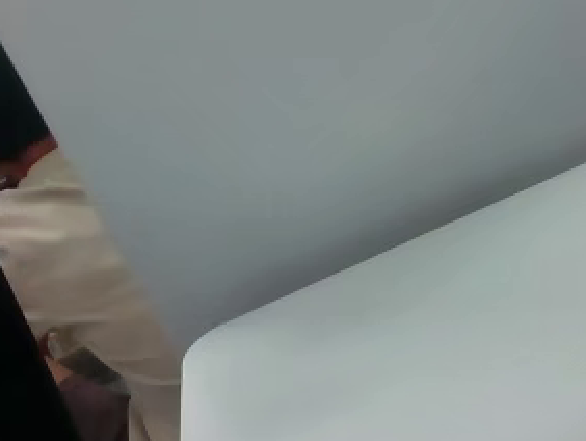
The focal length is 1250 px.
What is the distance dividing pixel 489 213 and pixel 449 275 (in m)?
0.07

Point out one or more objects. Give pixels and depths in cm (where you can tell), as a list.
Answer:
- seated person (46, 244)
- white table (564, 410): 56.5 cm

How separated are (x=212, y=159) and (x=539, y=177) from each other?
0.671 ft

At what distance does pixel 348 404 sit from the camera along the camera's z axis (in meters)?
0.65

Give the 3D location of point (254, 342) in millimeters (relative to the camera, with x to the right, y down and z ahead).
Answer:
(-23, 72, 754)

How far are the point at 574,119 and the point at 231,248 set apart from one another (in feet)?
0.75

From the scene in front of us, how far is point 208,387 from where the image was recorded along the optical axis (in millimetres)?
730

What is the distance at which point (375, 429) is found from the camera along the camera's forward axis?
62.0cm

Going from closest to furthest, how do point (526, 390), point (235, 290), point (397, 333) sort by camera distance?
point (526, 390)
point (397, 333)
point (235, 290)

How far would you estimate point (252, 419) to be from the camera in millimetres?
679

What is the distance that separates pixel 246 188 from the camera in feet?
2.57

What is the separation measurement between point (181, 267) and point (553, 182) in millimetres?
239

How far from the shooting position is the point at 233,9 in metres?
0.73

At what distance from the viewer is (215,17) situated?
73.4 cm

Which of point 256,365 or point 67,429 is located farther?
point 67,429

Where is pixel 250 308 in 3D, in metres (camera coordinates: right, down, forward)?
(-0.028, 0.057, 0.819)

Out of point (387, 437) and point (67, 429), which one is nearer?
point (387, 437)

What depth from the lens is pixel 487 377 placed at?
61.3 cm
